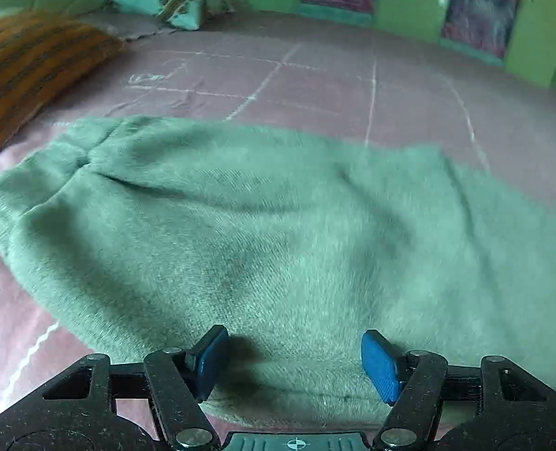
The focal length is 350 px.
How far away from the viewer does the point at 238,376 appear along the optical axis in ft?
0.421

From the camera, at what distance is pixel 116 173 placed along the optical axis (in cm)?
21.4

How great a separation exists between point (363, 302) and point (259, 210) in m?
0.088

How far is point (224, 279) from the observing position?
6.82 inches

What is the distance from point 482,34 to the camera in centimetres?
133.3

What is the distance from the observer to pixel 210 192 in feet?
0.714

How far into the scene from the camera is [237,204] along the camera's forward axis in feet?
0.711

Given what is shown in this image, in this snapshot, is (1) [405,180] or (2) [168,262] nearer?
(2) [168,262]

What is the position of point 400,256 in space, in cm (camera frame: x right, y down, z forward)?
(7.2, 1.8, 19.6)

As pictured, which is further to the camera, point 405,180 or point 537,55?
point 537,55

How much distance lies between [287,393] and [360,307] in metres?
0.061

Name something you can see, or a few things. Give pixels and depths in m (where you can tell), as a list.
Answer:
- grey pants [297, 234]: 0.200 m
- pink bedspread [344, 85]

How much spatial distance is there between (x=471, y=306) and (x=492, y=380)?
0.114m

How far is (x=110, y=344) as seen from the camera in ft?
0.415

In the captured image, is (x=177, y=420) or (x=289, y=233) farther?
(x=289, y=233)

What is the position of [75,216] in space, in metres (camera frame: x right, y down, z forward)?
(-0.115, -0.007, 0.174)

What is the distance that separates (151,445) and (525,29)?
1.939 m

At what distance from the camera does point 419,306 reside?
171mm
